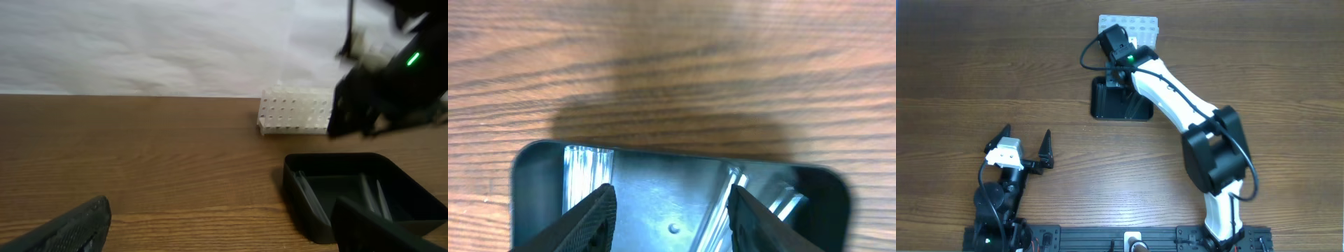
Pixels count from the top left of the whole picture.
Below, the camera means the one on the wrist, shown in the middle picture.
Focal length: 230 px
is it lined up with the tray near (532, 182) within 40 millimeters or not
Nope
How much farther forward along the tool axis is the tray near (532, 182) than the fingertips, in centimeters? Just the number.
2.8
